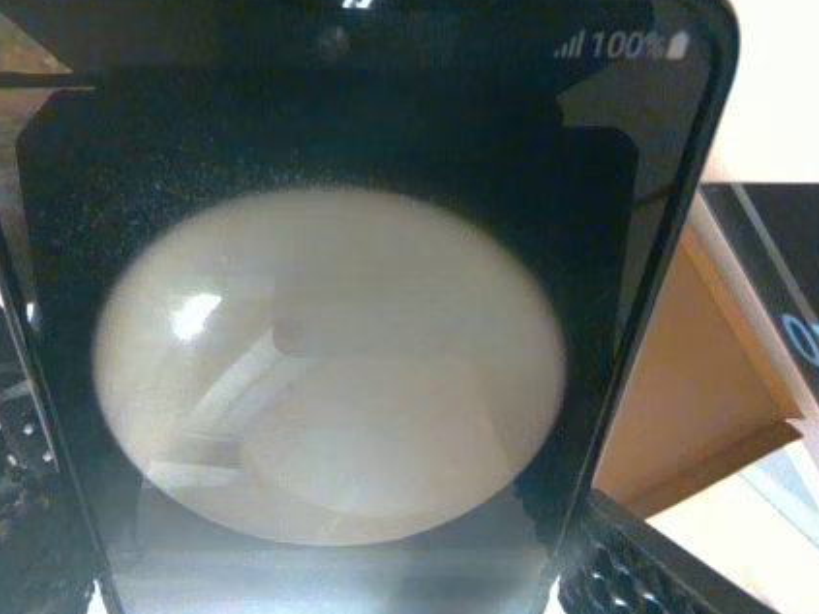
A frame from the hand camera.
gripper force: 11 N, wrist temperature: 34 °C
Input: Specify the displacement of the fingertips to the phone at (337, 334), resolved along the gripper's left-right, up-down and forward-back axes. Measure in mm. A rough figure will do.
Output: 1 mm right, then 37 mm up, then 9 mm back
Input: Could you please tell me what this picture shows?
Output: A close-up of a dark-framed phone whose screen shows a large pale oval on a dark background, with an open brown cardboard box and a white surface beside it.
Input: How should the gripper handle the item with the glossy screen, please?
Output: Gently, by its side edges.
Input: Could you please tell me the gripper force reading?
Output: 11 N
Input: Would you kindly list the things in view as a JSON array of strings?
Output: ["phone", "brown cardboard box", "white surface", "black item with a grey stripe and light blue marking", "black textured item at the bottom edge"]
